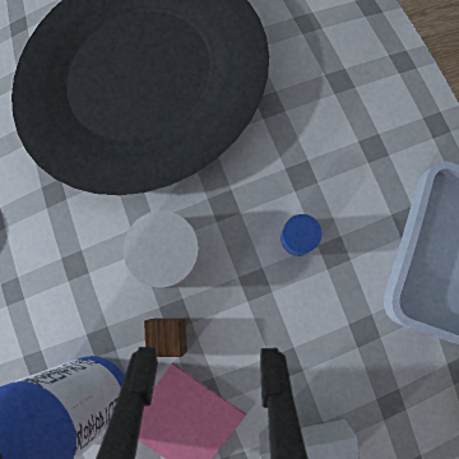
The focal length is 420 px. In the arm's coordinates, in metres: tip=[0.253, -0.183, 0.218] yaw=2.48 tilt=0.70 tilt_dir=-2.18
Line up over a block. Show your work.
Block: at (321, 441)
Where the gripper would land if it went straight down: (230, 324)
Gap right in the picture ≈ 0.052 m
Gap up in the picture ≈ -0.065 m
Picture right, in the arm's axes = (cos(yaw), sin(yaw)) = (cos(2.48), sin(2.48)) = (-0.789, 0.614)
Picture up, in the arm's axes = (-sin(yaw), cos(yaw)) = (-0.614, -0.789)
Move = gap right · picture right + gap up · picture up = 0.052 · (-0.789, 0.614) + (-0.065) · (-0.614, -0.789) = (-0.001, 0.083) m
New position = tip + move = (0.253, -0.183) + (-0.001, 0.083) = (0.252, -0.100) m
Length of the move = √((-0.001)² + 0.083²) = 0.083 m
Already lined up (within 0.02 m)? 0.083 ≥ 0.02, so no
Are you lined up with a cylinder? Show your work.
Cylinder: at (163, 250)
Where the gripper would land if it went straight down: (230, 324)
Gap right in the picture ≈ -0.035 m
Gap up in the picture ≈ 0.042 m
Picture right, in the arm's axes = (cos(yaw), sin(yaw)) = (cos(2.48), sin(2.48)) = (-0.789, 0.614)
Picture up, in the arm's axes = (-sin(yaw), cos(yaw)) = (-0.614, -0.789)
Move = gap right · picture right + gap up · picture up = -0.035 · (-0.789, 0.614) + 0.042 · (-0.614, -0.789) = (0.002, -0.055) m
New position = tip + move = (0.253, -0.183) + (0.002, -0.055) = (0.255, -0.238) m
Length of the move = √(0.002² + (-0.055)²) = 0.055 m
Lined up (within 0.02 m)? 0.055 ≥ 0.02, so no
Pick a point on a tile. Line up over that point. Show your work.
Tile: at (186, 418)
Where the gripper would land if it went straight down: (230, 324)
Gap right in the picture ≈ -0.027 m
Gap up in the picture ≈ -0.059 m
Picture right, in the arm's axes = (cos(yaw), sin(yaw)) = (cos(2.48), sin(2.48)) = (-0.789, 0.614)
Picture up, in the arm's axes = (-sin(yaw), cos(yaw)) = (-0.614, -0.789)
Move = gap right · picture right + gap up · picture up = -0.027 · (-0.789, 0.614) + (-0.059) · (-0.614, -0.789) = (0.058, 0.030) m
New position = tip + move = (0.253, -0.183) + (0.058, 0.030) = (0.311, -0.153) m
Length of the move = √(0.058² + 0.030²) = 0.065 m
Already lined up (within 0.02 m)? 0.065 ≥ 0.02, so no
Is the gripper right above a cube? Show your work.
Cube: at (166, 335)
Where the gripper would land if it went straight down: (230, 324)
Gap right in the picture ≈ -0.035 m
Gap up in the picture ≈ -0.006 m
Picture right, in the arm's axes = (cos(yaw), sin(yaw)) = (cos(2.48), sin(2.48)) = (-0.789, 0.614)
Picture up, in the arm's axes = (-sin(yaw), cos(yaw)) = (-0.614, -0.789)
Move = gap right · picture right + gap up · picture up = -0.035 · (-0.789, 0.614) + (-0.006) · (-0.614, -0.789) = (0.031, -0.017) m
New position = tip + move = (0.253, -0.183) + (0.031, -0.017) = (0.284, -0.200) m
Length of the move = √(0.031² + (-0.017)²) = 0.035 m
Lined up (within 0.02 m)? 0.035 ≥ 0.02, so no
